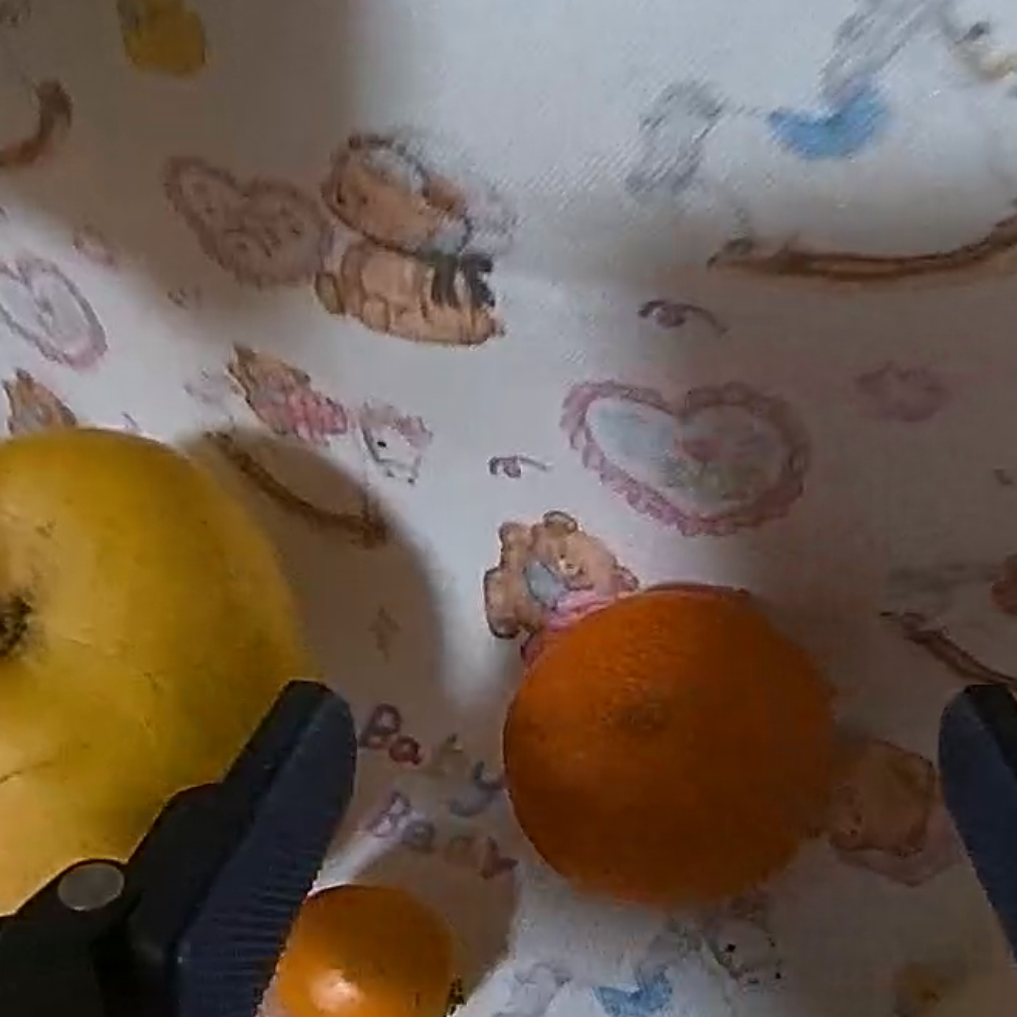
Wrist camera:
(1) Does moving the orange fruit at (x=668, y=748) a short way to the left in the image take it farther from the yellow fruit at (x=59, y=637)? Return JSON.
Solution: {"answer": "no"}
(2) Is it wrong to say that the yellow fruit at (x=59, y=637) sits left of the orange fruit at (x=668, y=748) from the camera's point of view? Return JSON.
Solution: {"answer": "no"}
